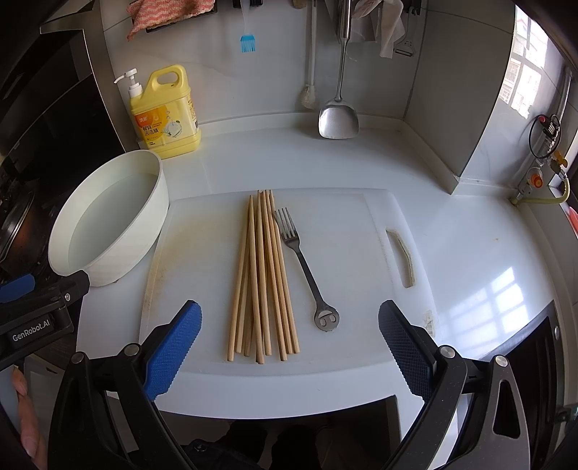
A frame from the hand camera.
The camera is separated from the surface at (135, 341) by 228 millimetres.
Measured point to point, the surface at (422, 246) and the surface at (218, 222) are 318 millimetres apart.
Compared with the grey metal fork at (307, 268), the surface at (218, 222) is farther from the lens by 44 millimetres.
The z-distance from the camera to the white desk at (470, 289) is 263 millimetres.
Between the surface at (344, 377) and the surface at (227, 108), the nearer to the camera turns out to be the surface at (344, 377).
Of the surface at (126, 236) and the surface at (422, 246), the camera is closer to the surface at (126, 236).
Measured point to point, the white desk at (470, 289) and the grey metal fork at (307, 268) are 267 millimetres apart.
